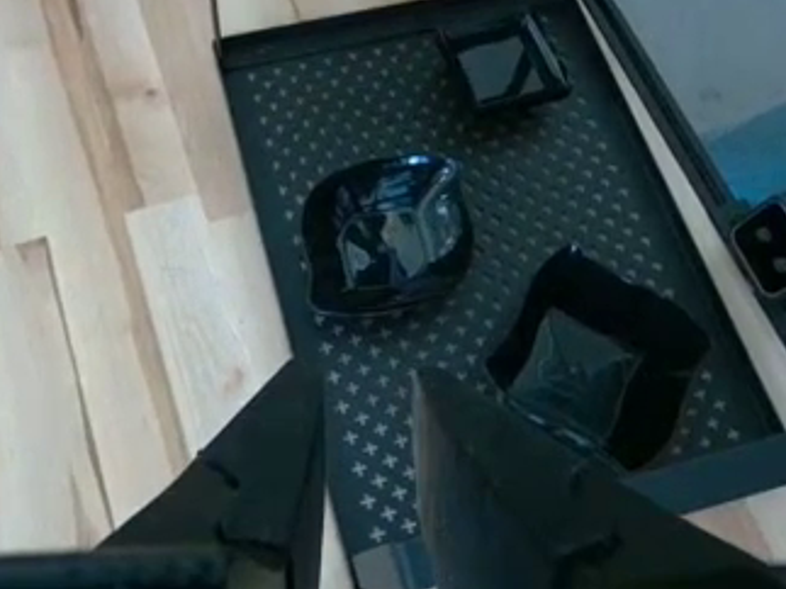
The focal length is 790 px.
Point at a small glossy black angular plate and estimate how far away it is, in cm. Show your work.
Location: (383, 220)
Opposite edges: (306, 245), (470, 226)
Size in the image = √((470 - 306)² + (245 - 226)²) = 165 px
Actual size ≈ 8.5 cm
Distance = focal length × actual size / size in the image = 790 × 8.5 / 165 = 40.7 cm
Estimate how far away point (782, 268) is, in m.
0.41
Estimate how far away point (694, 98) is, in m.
1.40
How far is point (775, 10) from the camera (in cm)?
148.4
